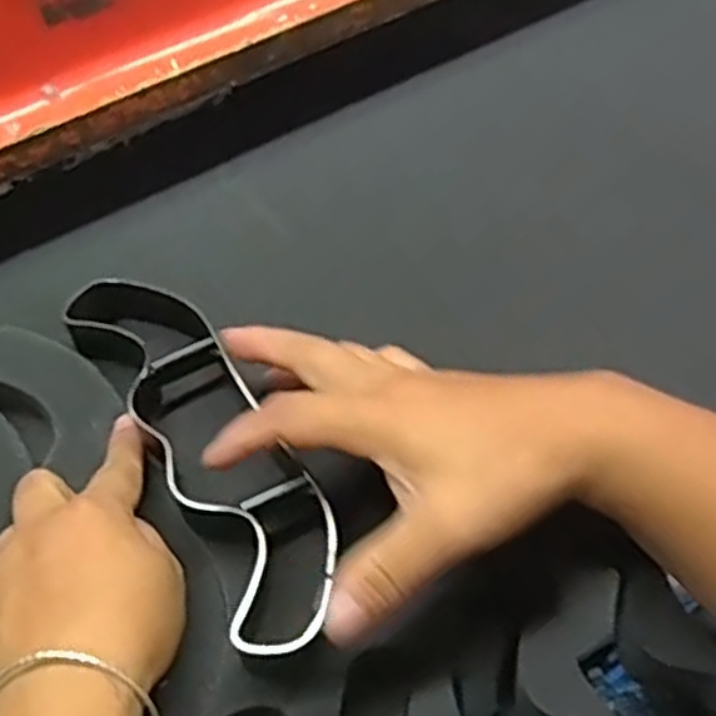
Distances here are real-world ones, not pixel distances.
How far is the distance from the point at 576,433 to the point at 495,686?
150 millimetres

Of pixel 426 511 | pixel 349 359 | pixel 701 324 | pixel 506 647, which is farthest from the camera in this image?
pixel 701 324

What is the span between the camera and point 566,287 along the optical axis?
51.1cm

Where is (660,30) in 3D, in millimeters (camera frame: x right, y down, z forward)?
(191, -207, 569)

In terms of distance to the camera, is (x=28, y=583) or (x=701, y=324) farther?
(x=701, y=324)

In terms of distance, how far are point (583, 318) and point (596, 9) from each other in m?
0.215

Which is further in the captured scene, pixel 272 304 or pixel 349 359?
pixel 272 304

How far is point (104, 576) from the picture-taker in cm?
32.8

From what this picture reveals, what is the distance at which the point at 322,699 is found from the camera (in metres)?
0.357

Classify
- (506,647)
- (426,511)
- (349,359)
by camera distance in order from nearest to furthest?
(426,511), (349,359), (506,647)

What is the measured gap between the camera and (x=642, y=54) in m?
0.562

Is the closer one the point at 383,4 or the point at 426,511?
the point at 426,511

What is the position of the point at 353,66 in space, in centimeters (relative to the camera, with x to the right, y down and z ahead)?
(-0.3, -20.9, 63.6)

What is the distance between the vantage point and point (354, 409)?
1.149 feet

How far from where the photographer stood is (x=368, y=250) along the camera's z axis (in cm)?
51.7

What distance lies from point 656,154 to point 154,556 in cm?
37.4

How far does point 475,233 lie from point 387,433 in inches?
8.57

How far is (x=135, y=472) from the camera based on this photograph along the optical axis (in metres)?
0.394

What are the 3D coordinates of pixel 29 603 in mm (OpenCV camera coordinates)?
(-125, 93, 331)

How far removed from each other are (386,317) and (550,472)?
0.193 meters

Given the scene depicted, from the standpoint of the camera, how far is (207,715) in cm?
35.0

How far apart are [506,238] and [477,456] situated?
22.5 cm

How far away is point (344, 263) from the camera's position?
513mm
